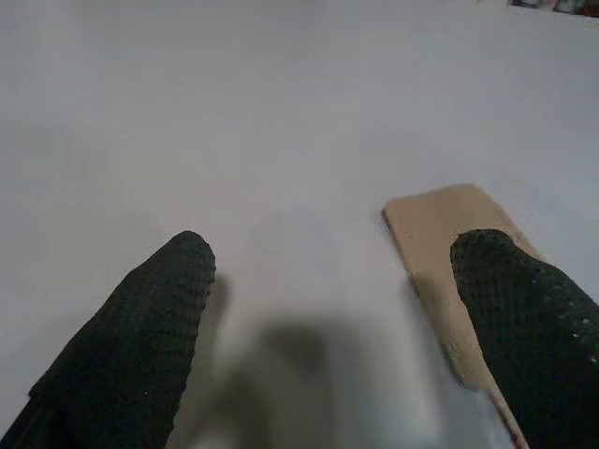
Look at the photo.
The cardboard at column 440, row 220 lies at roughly 15.6 cm from the camera.
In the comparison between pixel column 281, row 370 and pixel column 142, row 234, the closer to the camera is pixel column 281, row 370.
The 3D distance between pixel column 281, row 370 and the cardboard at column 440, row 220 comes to 9.1 cm.
